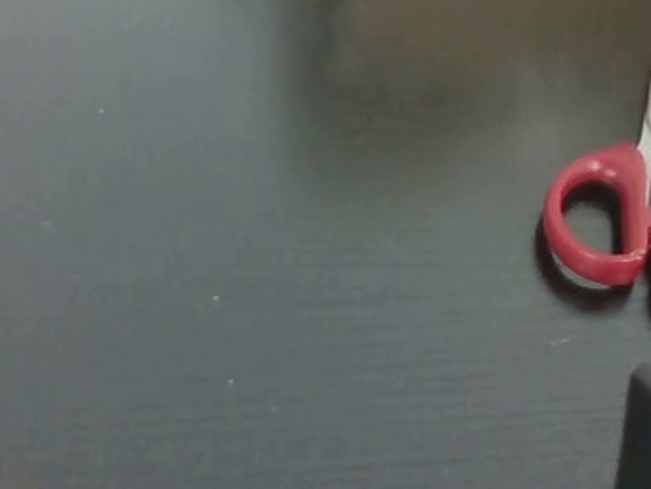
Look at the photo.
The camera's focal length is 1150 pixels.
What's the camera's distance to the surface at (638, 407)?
about 107mm
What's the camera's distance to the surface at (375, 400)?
about 289mm
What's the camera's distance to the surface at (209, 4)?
about 418mm
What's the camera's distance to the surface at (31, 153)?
about 344mm
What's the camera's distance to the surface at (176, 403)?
about 281mm
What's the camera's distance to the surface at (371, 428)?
about 282mm
